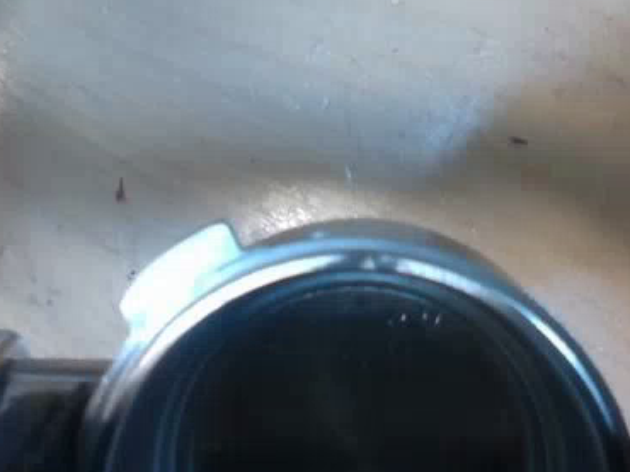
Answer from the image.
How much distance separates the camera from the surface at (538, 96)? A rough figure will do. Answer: 24 cm
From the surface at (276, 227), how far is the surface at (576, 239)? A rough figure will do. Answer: 7 cm
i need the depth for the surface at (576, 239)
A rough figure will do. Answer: 24 cm
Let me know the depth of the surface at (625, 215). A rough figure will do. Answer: 24 cm
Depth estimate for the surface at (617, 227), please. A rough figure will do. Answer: 24 cm
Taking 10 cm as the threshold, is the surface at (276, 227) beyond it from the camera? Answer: yes
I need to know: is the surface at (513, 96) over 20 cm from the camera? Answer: yes
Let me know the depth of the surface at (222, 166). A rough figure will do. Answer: 26 cm
